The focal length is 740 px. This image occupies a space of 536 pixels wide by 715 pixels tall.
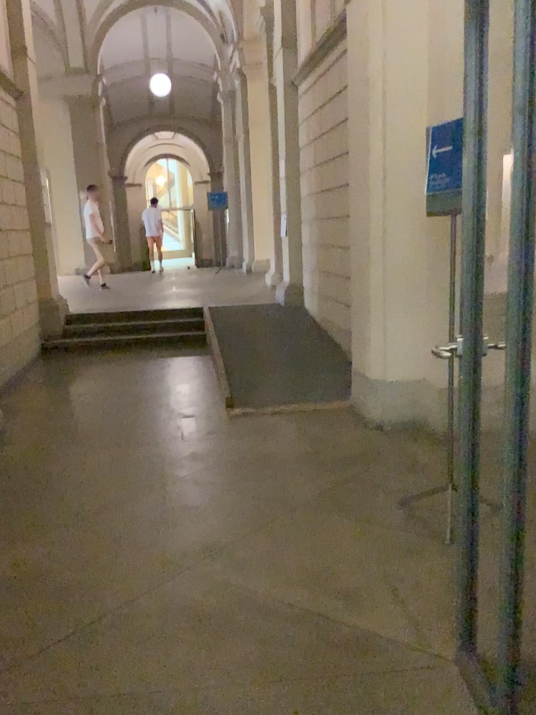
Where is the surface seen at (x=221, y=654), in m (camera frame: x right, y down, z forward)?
(-0.16, 1.00, 2.45)

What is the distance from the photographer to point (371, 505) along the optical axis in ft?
12.3

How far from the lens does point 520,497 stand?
181 centimetres

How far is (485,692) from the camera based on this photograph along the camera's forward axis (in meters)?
2.18

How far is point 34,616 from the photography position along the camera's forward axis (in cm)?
273

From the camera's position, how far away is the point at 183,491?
4.01 meters

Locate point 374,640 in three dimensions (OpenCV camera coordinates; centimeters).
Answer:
(37, 97, 251)

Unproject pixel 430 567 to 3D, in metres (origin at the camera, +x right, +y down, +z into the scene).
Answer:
(0.67, 0.87, 3.04)

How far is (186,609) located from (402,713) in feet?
3.07

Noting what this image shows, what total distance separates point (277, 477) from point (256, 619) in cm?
155

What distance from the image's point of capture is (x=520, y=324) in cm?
177

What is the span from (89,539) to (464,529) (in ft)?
6.09

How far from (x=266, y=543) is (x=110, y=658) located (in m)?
1.04

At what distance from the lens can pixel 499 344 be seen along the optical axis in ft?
5.97

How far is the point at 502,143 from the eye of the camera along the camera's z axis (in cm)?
185

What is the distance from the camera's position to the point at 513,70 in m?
1.72
